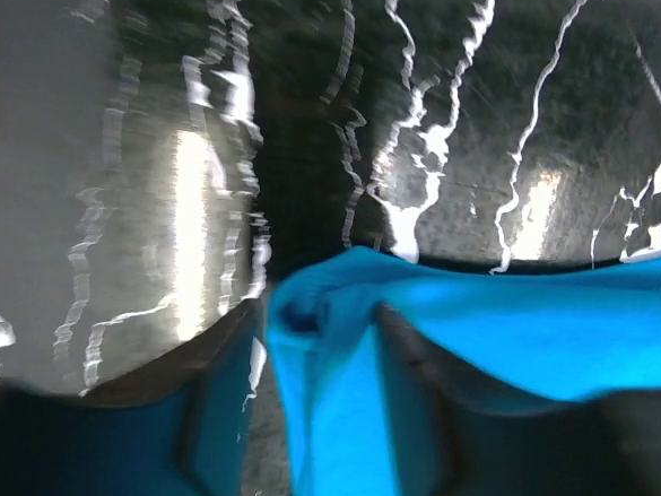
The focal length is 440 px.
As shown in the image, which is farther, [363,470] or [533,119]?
[363,470]

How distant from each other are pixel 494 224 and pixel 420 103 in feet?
0.17

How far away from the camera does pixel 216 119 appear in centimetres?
14.1

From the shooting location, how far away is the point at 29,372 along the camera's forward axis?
0.17m

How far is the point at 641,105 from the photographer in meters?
0.15

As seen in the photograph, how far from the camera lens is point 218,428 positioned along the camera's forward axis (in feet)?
0.31

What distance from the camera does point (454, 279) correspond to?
15.7 centimetres

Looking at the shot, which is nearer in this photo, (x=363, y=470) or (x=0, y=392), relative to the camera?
(x=0, y=392)

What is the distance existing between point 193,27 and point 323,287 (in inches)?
3.63

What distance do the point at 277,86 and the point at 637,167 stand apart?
12.7cm

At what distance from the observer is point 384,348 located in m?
0.13

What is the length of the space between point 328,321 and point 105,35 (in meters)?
0.11

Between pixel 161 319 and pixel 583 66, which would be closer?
pixel 583 66

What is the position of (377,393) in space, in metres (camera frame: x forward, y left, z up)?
(0.161, -0.017, -0.054)

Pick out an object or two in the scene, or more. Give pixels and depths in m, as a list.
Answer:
- teal shirt (524, 333): 0.156 m

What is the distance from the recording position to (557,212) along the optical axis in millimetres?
160

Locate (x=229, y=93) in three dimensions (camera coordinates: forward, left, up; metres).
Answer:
(0.139, 0.032, 0.049)

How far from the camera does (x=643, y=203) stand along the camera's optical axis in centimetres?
16.0
